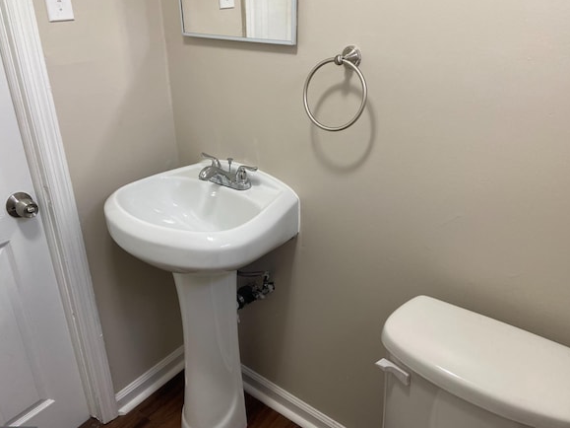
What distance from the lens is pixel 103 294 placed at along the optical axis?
1.46m

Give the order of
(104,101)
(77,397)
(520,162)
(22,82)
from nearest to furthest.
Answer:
(520,162)
(22,82)
(104,101)
(77,397)

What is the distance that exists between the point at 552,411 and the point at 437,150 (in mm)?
540

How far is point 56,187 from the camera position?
1.22 meters

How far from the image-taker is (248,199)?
1290mm

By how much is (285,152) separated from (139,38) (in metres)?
0.55

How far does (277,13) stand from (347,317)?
33.1 inches

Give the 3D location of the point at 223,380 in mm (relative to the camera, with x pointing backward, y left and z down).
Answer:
(-1451, 194, 526)

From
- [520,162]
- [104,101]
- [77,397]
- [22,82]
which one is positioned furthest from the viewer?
[77,397]

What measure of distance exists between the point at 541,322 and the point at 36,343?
1.35 metres

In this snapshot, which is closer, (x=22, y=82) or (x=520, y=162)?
(x=520, y=162)

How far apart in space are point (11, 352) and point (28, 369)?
93 millimetres

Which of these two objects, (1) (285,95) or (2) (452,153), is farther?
(1) (285,95)

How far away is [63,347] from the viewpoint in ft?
4.72

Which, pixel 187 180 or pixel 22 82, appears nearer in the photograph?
pixel 22 82

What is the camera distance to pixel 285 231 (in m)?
1.26

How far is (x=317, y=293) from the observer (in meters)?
1.37

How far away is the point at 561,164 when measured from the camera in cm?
88

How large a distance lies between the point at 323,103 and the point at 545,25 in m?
0.49

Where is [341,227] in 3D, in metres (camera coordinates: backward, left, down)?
(-1.24, -0.15, 0.04)

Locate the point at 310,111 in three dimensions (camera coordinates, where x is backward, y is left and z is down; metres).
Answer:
(-1.15, -0.06, -0.25)

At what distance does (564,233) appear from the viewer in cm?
92

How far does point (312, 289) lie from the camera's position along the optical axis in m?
1.37
